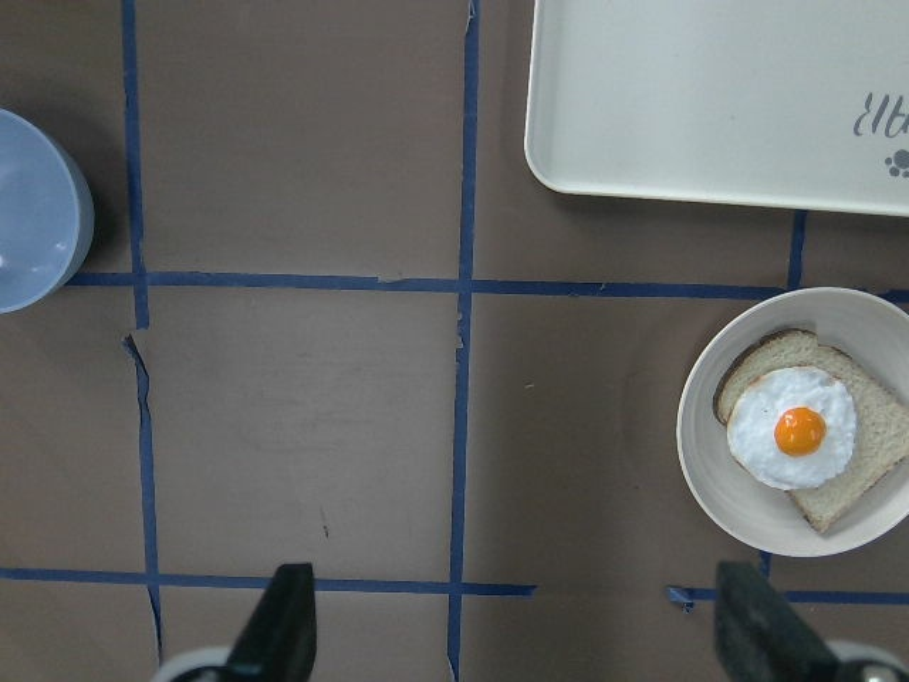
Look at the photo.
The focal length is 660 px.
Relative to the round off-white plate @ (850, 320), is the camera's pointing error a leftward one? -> Yes
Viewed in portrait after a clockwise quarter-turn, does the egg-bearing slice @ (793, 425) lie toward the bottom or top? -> Bottom
